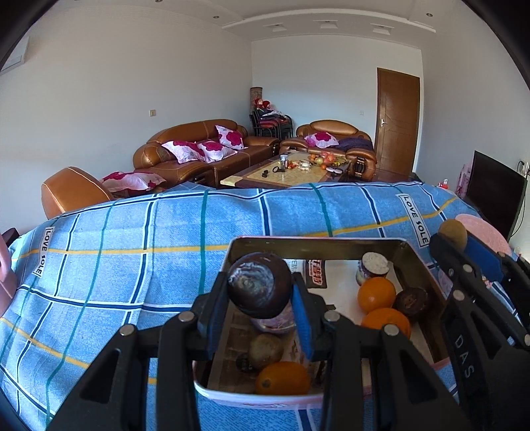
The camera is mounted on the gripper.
Report the point-to-point distance between the dark brown round fruit at column 260, row 284 and the blue checked cloth at column 135, row 261. Tell me briefly.
~7.8 in
how far away is the dark brown round fruit at column 260, row 284 from the camera in this shot
Tell me briefly.
Close to 4.1 in.
Planning a pinch grasp on the dark brown round fruit at column 260, row 284: how wide is it? Tell me briefly.
I'd estimate 1.4 in.
